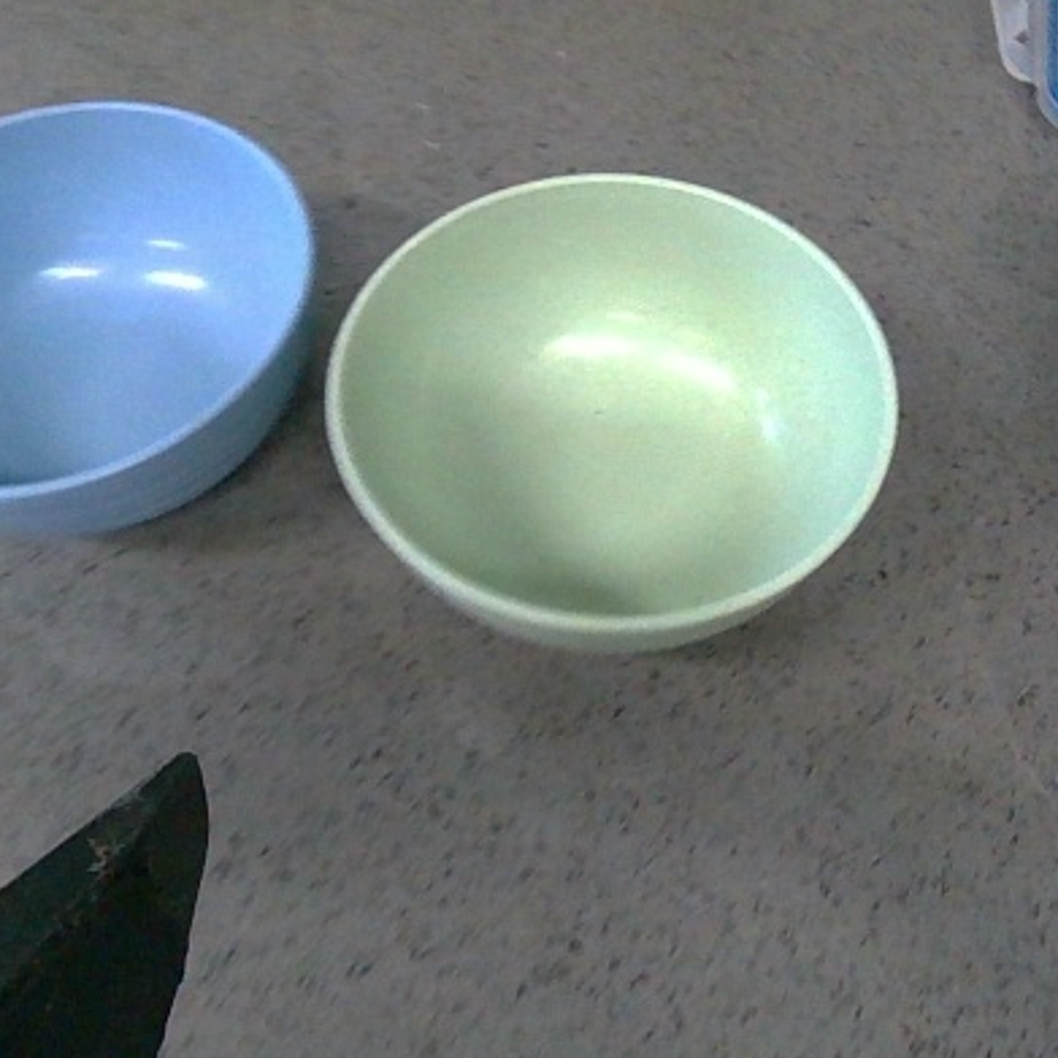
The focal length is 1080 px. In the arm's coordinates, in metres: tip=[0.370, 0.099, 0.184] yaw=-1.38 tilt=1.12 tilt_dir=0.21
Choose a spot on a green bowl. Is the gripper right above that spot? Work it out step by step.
Green bowl: pixel (610, 393)
Spot straight below the gripper: (605, 1056)
Error right in the image ≈ 0.005 m
Error up in the image ≈ 0.172 m
Image right, in the arm's axes = (cos(yaw), sin(yaw)) = (cos(-1.38), sin(-1.38)) = (0.190, -0.982)
Image up, in the arm's axes = (-sin(yaw), cos(yaw)) = (0.982, 0.190)
Move = error right × image right + error up × image up = 0.005 × (0.190, -0.982) + 0.172 × (0.982, 0.190) = (0.170, 0.028) m
Target = tip + move = (0.370, 0.099) + (0.170, 0.028) = (0.540, 0.127) m
Distance to move = √(0.170² + 0.028²) = 0.172 m
Lined up (within 0.02 m)? 0.172 ≥ 0.02, so no
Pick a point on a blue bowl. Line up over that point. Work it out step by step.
Blue bowl: pixel (44, 334)
Spot straight below the gripper: (605, 1056)
Error right in the image ≈ -0.162 m
Error up in the image ≈ 0.190 m
Image right, in the arm's axes = (cos(yaw), sin(yaw)) = (cos(-1.38), sin(-1.38)) = (0.190, -0.982)
Image up, in the arm's axes = (-sin(yaw), cos(yaw)) = (0.982, 0.190)
Move = error right × image right + error up × image up = -0.162 × (0.190, -0.982) + 0.190 × (0.982, 0.190) = (0.156, 0.195) m
Target = tip + move = (0.370, 0.099) + (0.156, 0.195) = (0.526, 0.294) m
Distance to move = √(0.156² + 0.195²) = 0.250 m
Already lined up (within 0.02 m)? 0.250 ≥ 0.02, so no
